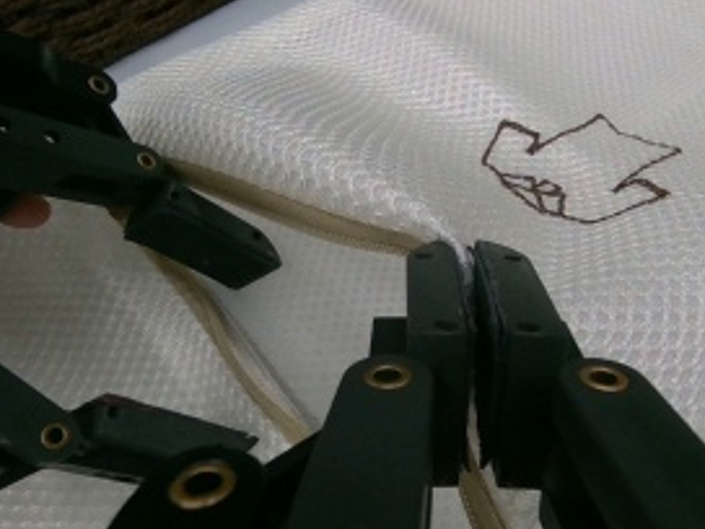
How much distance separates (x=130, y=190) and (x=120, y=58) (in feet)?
0.451

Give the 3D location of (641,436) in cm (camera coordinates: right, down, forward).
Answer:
(3.2, 1.9, 5.8)

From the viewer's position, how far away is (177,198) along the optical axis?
6.11 inches

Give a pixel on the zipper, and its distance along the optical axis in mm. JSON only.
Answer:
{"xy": [257, 377], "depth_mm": 171}

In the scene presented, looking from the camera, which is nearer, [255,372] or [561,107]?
[255,372]

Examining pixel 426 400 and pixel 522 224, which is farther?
pixel 522 224

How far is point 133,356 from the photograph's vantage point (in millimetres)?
180

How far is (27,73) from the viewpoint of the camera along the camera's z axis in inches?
5.69

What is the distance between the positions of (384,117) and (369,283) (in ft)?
0.241

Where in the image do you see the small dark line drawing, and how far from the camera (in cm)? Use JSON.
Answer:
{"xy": [576, 172], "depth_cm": 20.0}

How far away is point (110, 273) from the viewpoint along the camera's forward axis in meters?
0.188

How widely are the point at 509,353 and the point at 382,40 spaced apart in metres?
0.200

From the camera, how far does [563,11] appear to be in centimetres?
25.4

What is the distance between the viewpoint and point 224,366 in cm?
17.4

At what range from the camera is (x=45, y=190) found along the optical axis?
0.463ft

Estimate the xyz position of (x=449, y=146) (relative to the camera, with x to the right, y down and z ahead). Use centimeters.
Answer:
(3.6, -4.3, 20.3)

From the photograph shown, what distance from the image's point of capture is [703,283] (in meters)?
0.158

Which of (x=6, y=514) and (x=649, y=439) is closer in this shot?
(x=649, y=439)

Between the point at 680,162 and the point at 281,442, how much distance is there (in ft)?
0.580
